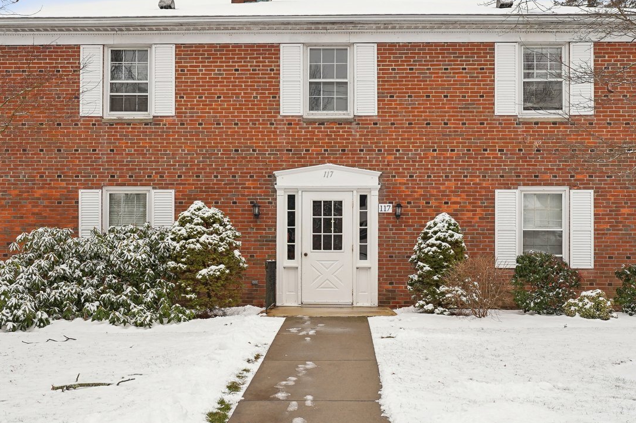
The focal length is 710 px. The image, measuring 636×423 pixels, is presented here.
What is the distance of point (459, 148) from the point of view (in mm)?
13874

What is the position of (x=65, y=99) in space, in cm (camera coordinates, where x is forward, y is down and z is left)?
(1414, -220, 498)

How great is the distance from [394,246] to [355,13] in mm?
4549

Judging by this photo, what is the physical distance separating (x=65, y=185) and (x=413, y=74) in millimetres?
7159

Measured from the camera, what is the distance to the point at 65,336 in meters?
10.5

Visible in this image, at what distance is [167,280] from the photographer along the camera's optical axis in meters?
12.4

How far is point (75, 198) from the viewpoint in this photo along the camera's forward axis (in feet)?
46.0

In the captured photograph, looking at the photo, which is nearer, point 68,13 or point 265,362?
point 265,362

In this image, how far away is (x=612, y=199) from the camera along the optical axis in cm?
1376

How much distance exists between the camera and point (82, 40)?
14.2 meters

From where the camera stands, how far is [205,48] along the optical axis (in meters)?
14.2

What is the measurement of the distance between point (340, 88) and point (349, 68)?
418 millimetres

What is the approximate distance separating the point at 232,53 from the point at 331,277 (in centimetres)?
484

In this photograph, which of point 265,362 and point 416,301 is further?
point 416,301

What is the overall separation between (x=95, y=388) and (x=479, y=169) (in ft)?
30.1

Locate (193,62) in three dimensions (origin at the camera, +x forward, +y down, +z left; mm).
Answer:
(14200, -2951, 2469)

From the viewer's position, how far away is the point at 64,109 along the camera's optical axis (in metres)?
14.2

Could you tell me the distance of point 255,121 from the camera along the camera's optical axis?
14058 millimetres

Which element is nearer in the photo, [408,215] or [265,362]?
[265,362]

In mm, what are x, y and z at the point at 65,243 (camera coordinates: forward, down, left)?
(12447, 567, 4416)

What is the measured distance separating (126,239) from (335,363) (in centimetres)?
585
